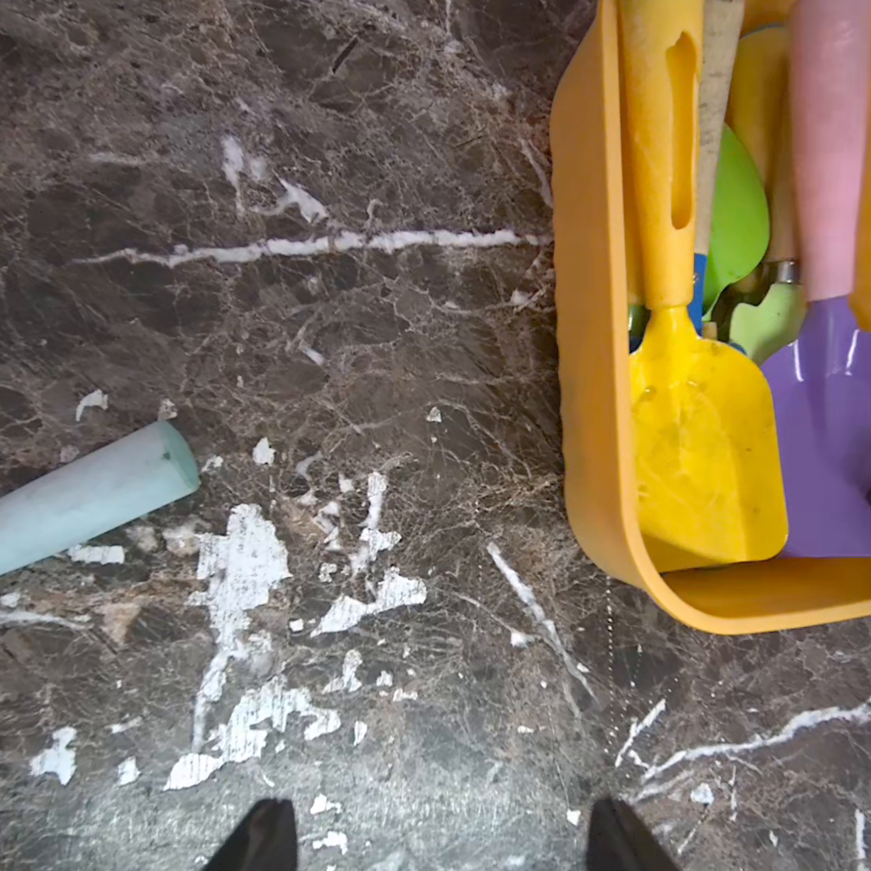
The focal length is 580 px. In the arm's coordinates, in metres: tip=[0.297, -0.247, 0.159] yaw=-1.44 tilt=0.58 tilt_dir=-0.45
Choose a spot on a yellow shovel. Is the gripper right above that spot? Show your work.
Yellow shovel: at (704, 412)
Spot straight below the gripper: (317, 639)
Gap right in the picture ≈ 0.151 m
Gap up in the picture ≈ 0.084 m
Picture right, in the arm's axes = (cos(yaw), sin(yaw)) = (cos(-1.44), sin(-1.44)) = (0.130, -0.991)
Picture up, in the arm's axes = (-sin(yaw), cos(yaw)) = (0.991, 0.130)
Move = gap right * picture right + gap up * picture up = 0.151 * (0.130, -0.991) + 0.084 * (0.991, 0.130) = (0.103, -0.139) m
New position = tip + move = (0.297, -0.247) + (0.103, -0.139) = (0.400, -0.386) m
Length of the move = sqrt(0.103^2 + (-0.139)^2) = 0.173 m
Lined up (within 0.02 m)? 0.173 >= 0.02, so no
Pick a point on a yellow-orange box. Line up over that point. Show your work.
Yellow-orange box: at (784, 592)
Spot straight below the gripper: (317, 639)
Gap right in the picture ≈ 0.179 m
Gap up in the picture ≈ 0.015 m
Picture right, in the arm's axes = (cos(yaw), sin(yaw)) = (cos(-1.44), sin(-1.44)) = (0.130, -0.991)
Picture up, in the arm's axes = (-sin(yaw), cos(yaw)) = (0.991, 0.130)
Move = gap right * picture right + gap up * picture up = 0.179 * (0.130, -0.991) + 0.015 * (0.991, 0.130) = (0.038, -0.175) m
New position = tip + move = (0.297, -0.247) + (0.038, -0.175) = (0.335, -0.422) m
Length of the move = sqrt(0.038^2 + (-0.175)^2) = 0.179 m
Lined up before the move (within 0.02 m)? 0.179 >= 0.02, so no
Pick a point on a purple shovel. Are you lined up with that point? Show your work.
Purple shovel: at (853, 387)
Spot straight below the gripper: (317, 639)
Gap right in the picture ≈ 0.214 m
Gap up in the picture ≈ 0.095 m
Picture right, in the arm's axes = (cos(yaw), sin(yaw)) = (cos(-1.44), sin(-1.44)) = (0.130, -0.991)
Picture up, in the arm's axes = (-sin(yaw), cos(yaw)) = (0.991, 0.130)
Move = gap right * picture right + gap up * picture up = 0.214 * (0.130, -0.991) + 0.095 * (0.991, 0.130) = (0.122, -0.200) m
New position = tip + move = (0.297, -0.247) + (0.122, -0.200) = (0.419, -0.447) m
Length of the move = sqrt(0.122^2 + (-0.200)^2) = 0.234 m
Lined up (within 0.02 m)? 0.234 >= 0.02, so no
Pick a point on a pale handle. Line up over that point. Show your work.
Pale handle: at (830, 21)
Spot straight below the gripper: (317, 639)
Gap right in the picture ≈ 0.178 m
Gap up in the picture ≈ 0.217 m
Picture right, in the arm's axes = (cos(yaw), sin(yaw)) = (cos(-1.44), sin(-1.44)) = (0.130, -0.991)
Picture up, in the arm's axes = (-sin(yaw), cos(yaw)) = (0.991, 0.130)
Move = gap right * picture right + gap up * picture up = 0.178 * (0.130, -0.991) + 0.217 * (0.991, 0.130) = (0.238, -0.148) m
New position = tip + move = (0.297, -0.247) + (0.238, -0.148) = (0.535, -0.395) m
Length of the move = sqrt(0.238^2 + (-0.148)^2) = 0.280 m
Lined up before the move (within 0.02 m)? 0.280 >= 0.02, so no
